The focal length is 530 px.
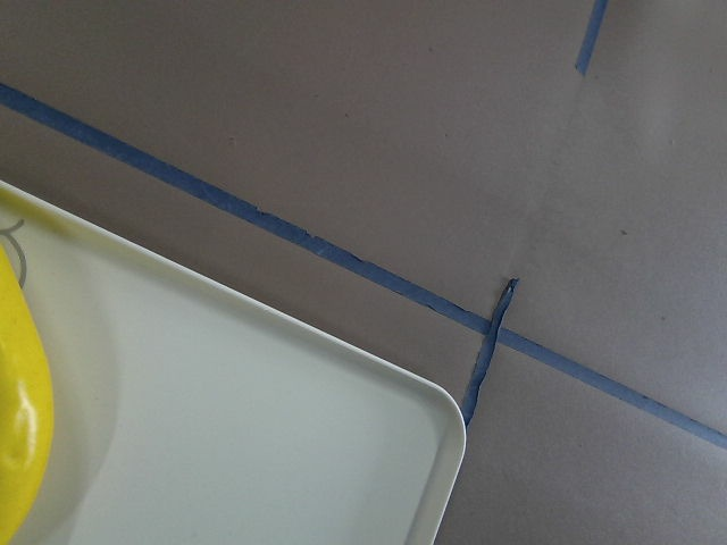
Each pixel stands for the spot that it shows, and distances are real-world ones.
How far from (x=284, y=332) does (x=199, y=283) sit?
5.3 centimetres

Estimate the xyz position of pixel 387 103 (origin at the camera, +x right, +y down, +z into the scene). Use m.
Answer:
(0.015, -0.108, 0.333)

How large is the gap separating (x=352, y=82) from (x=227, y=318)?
0.534 ft

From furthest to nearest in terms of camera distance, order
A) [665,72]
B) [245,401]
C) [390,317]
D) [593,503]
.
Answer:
[665,72] > [593,503] > [390,317] > [245,401]

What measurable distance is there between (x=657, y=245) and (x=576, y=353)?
11.4 cm

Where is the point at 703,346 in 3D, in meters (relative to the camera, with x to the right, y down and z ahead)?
(0.264, 0.056, 0.410)

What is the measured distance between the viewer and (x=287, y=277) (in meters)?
0.300

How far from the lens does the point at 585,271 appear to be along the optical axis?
1.231 feet

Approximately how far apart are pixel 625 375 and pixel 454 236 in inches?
6.54

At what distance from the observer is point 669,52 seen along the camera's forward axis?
0.428m

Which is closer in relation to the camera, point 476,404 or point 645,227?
point 476,404

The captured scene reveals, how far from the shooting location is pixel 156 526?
0.263 metres

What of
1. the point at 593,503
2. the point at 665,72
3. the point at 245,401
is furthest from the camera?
the point at 665,72

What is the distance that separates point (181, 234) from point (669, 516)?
389 mm

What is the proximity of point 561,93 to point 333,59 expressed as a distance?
173mm

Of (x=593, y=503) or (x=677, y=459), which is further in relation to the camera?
(x=677, y=459)

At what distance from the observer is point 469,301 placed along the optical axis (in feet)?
1.117

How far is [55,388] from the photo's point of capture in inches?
10.00

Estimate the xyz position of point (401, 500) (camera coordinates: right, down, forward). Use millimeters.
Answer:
(22, 131, 308)

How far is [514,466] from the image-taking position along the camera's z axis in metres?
0.341

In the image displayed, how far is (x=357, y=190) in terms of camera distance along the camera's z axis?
0.320 m

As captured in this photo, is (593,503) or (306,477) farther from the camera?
(593,503)

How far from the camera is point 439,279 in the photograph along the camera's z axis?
33.4 cm
